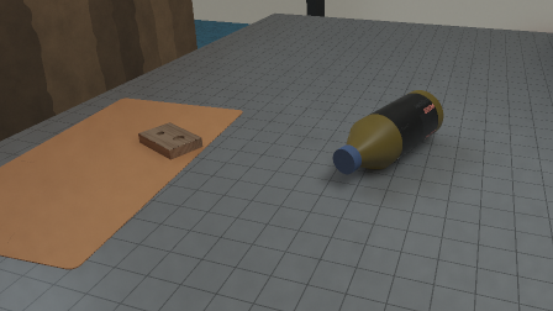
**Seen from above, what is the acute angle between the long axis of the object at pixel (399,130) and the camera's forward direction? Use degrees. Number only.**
45

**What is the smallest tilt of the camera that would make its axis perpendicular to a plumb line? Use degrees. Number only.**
28

